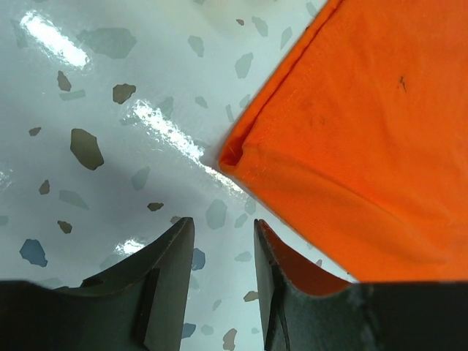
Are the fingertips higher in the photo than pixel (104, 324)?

yes

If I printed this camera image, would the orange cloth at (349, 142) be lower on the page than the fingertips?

no

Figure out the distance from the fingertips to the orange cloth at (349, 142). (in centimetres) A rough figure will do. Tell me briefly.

roughly 14 cm

